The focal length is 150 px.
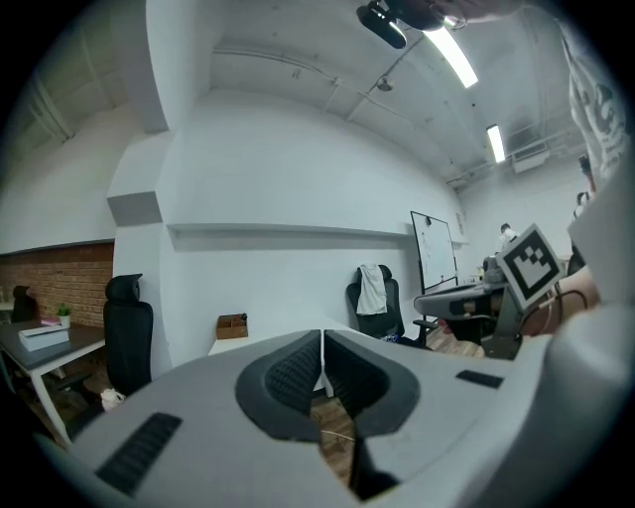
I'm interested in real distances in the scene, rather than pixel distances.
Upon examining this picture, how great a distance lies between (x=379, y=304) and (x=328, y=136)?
5.768ft

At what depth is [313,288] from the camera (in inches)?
47.59

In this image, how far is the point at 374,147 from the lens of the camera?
1.694 m

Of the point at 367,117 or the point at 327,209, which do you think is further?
the point at 367,117

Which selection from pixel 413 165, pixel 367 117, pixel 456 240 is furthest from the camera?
pixel 456 240

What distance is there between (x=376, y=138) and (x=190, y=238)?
2.521 meters

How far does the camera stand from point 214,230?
0.949 meters

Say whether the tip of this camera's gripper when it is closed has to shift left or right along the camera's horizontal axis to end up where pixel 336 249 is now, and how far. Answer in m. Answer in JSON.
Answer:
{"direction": "right", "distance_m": 0.158}

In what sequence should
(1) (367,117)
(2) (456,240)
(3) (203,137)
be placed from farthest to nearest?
(2) (456,240) > (1) (367,117) > (3) (203,137)

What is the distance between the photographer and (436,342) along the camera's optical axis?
5.205 ft

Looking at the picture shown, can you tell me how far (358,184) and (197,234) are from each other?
147.8 cm

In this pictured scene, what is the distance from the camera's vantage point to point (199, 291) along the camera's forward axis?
851 millimetres

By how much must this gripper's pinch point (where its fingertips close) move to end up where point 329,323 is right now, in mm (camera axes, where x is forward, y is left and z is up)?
(927, -74, -463)

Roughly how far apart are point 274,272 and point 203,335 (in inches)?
27.21

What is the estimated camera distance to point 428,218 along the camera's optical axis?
1726mm

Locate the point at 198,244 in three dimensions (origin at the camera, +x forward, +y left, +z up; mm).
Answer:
(890, 843, 65)

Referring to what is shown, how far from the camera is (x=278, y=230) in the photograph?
1147 millimetres

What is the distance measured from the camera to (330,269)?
4.286ft

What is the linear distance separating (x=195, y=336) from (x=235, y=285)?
18.69 inches

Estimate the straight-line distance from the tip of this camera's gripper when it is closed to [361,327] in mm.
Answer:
1293

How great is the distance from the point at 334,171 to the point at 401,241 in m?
1.231

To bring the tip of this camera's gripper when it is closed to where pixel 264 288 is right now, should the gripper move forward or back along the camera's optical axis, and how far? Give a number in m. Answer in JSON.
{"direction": "forward", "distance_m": 0.939}

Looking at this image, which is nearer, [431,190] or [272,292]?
[272,292]

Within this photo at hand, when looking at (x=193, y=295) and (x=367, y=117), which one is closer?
(x=193, y=295)

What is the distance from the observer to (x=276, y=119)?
1.129m

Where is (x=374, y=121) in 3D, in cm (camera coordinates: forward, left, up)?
(162.1, -78.3, 186.0)

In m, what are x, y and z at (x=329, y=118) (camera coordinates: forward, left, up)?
(1.448, -0.136, 1.645)
